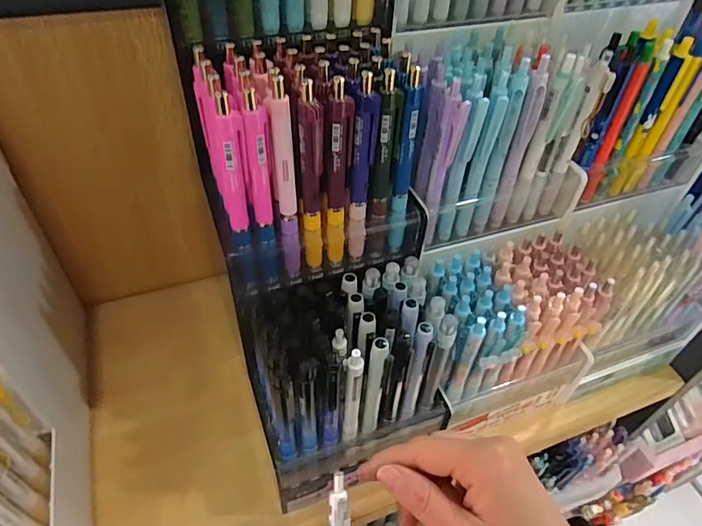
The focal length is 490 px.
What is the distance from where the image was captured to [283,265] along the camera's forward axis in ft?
1.10

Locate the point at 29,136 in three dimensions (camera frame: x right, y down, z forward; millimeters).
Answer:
(-257, -101, 390)

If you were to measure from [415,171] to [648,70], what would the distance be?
7.07 inches

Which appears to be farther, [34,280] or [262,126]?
[34,280]

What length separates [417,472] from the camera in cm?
26.8

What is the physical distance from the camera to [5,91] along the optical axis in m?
0.36

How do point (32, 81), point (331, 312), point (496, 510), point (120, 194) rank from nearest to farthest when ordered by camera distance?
point (496, 510), point (331, 312), point (32, 81), point (120, 194)

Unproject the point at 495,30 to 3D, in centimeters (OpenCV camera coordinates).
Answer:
(10.1, -16.2, 33.9)

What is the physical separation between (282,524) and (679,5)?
1.763ft

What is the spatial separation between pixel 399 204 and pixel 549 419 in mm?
277

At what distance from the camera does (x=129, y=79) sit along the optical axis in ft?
1.26

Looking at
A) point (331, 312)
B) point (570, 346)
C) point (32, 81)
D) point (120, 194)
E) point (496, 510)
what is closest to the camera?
point (496, 510)

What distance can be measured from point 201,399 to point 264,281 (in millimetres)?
177

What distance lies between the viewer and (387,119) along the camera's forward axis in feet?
0.93

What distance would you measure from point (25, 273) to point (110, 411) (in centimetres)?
15.0

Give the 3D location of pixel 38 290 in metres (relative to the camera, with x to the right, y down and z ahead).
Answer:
(-0.247, 0.021, 0.385)

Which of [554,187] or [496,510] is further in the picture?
[554,187]

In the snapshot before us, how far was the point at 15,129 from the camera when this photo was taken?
38.2 cm

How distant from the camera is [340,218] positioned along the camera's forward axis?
0.33 meters

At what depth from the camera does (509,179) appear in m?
0.36

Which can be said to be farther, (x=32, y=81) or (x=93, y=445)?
(x=93, y=445)

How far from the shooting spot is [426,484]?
0.861 feet

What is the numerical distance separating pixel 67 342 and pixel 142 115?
23.5 cm
